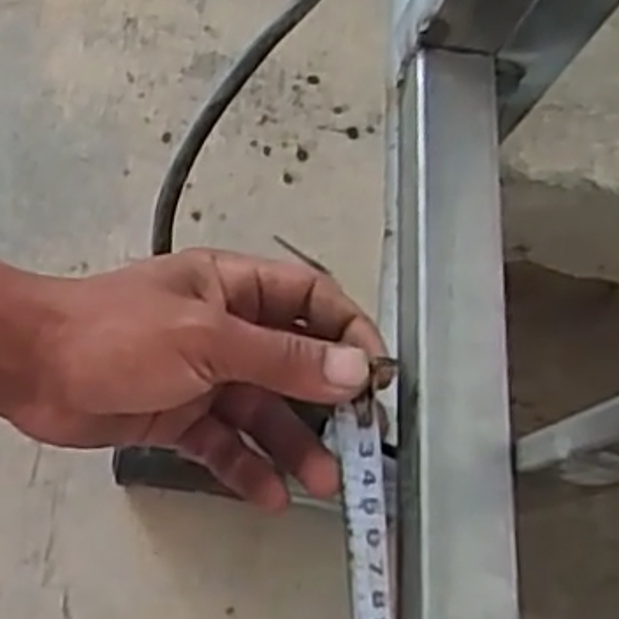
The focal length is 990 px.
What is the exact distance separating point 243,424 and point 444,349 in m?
0.09

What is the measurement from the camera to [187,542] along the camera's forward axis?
465mm

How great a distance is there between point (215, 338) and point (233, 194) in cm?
17.4

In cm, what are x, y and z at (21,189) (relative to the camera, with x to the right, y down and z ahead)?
(-14.9, -6.1, 49.7)

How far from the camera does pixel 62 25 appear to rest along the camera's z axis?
52.6 centimetres

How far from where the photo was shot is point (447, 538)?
0.38 meters

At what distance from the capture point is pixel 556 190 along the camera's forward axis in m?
0.65

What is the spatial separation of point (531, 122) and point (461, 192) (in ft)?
0.82

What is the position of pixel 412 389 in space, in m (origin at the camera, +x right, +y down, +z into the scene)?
(0.037, 0.028, 0.394)

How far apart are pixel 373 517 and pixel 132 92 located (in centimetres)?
26.5

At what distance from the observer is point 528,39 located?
0.43 m

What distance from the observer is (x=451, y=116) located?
0.42m

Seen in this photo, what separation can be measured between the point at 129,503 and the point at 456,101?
0.23 meters

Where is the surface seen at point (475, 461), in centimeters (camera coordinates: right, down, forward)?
(5.7, 5.2, 38.7)

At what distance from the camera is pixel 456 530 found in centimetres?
37.9

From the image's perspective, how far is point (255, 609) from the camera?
1.522ft

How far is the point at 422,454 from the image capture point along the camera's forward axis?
1.267ft

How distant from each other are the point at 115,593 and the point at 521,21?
0.988 feet
